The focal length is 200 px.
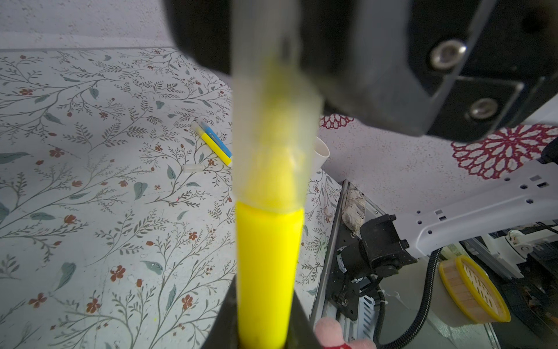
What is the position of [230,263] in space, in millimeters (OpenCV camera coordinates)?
(-57, 140, 321)

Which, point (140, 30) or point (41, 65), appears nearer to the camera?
point (41, 65)

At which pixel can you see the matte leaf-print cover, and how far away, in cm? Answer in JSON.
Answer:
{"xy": [90, 181], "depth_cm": 29.0}

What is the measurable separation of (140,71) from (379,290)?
728mm

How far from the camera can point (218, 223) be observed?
1.149 feet

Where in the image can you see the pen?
[267,265]

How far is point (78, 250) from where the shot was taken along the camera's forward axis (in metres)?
0.240

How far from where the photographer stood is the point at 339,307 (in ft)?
0.229

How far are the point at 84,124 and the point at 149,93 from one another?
0.512ft

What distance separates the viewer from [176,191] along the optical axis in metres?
0.346

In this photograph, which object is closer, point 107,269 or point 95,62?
point 107,269

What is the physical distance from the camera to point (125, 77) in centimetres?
44.5

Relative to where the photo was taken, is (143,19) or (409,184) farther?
(409,184)

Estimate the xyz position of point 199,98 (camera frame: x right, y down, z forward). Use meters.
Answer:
(-0.179, -0.188, 0.528)

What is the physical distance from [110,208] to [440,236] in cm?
49.7

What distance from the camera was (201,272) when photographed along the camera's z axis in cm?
29.2

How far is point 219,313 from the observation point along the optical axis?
6.8 centimetres

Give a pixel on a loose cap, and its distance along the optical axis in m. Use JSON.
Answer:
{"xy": [193, 168], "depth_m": 0.391}

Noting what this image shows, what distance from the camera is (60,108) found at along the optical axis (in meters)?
0.330

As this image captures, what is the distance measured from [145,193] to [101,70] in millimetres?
306
